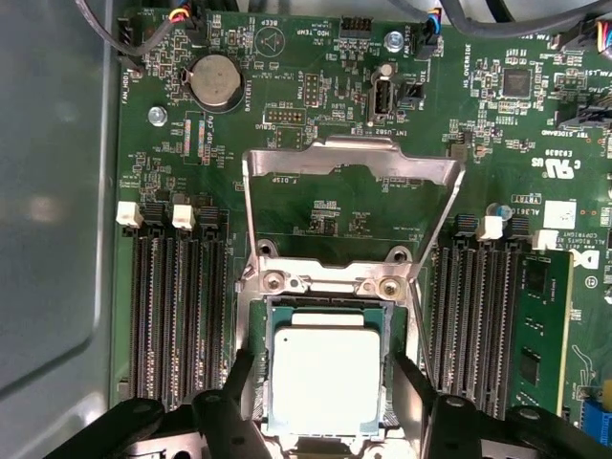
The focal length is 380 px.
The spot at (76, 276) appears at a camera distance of 136 millimeters.
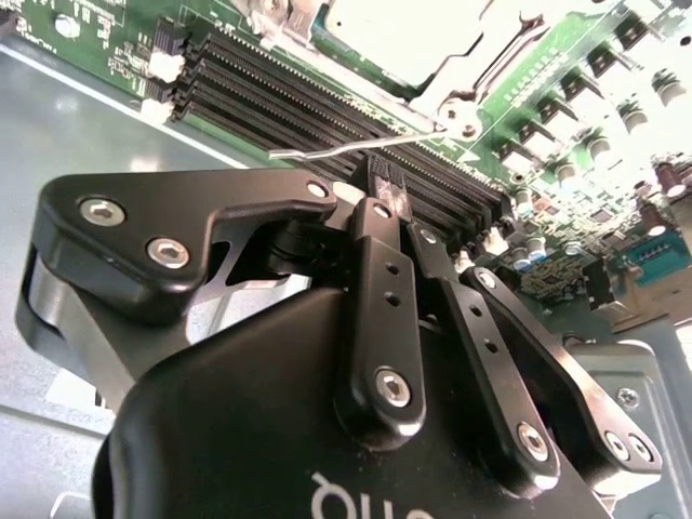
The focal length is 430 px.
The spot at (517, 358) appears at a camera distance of 113 millimeters.
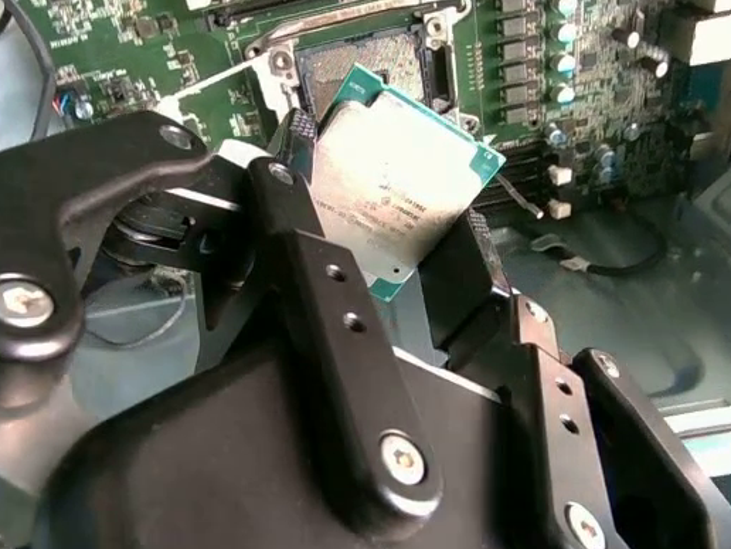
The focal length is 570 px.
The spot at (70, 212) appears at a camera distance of 76 millimeters.
